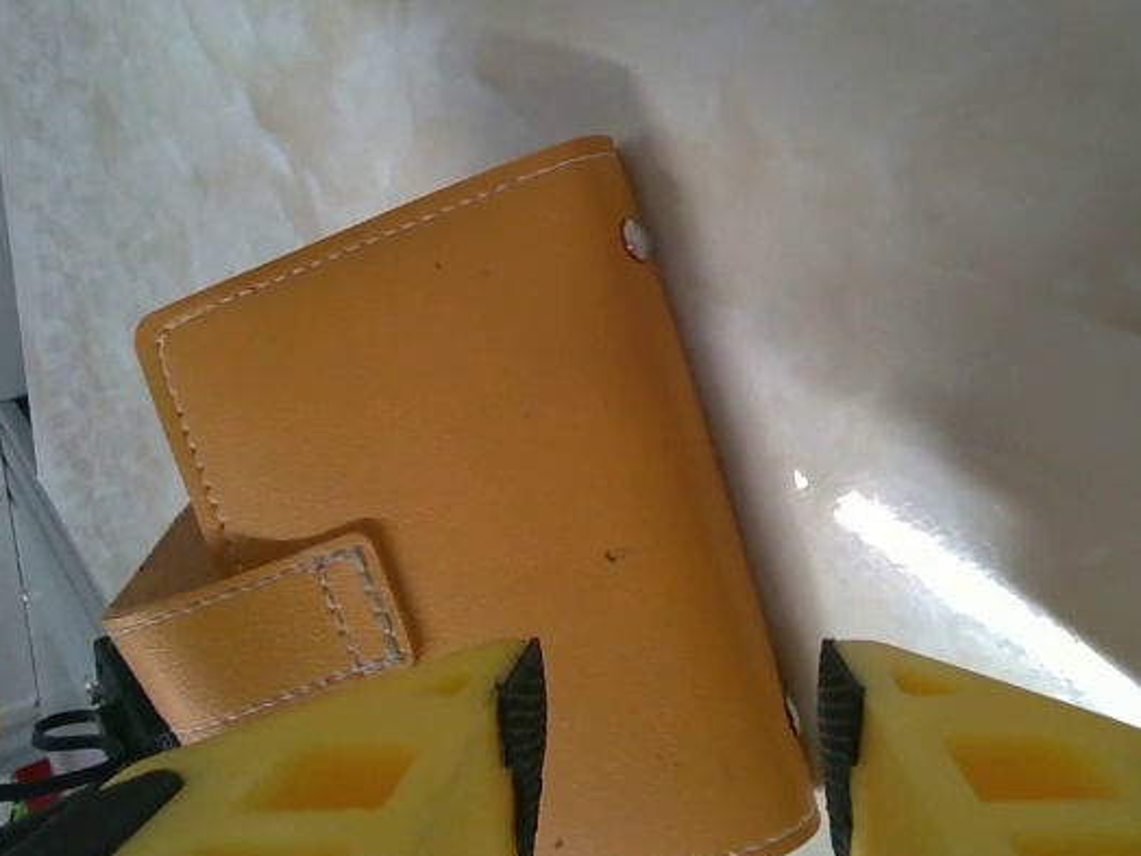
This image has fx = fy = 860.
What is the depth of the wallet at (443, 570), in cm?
12.9
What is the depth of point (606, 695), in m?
0.122
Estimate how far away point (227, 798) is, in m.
0.061
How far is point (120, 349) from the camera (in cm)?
33.3
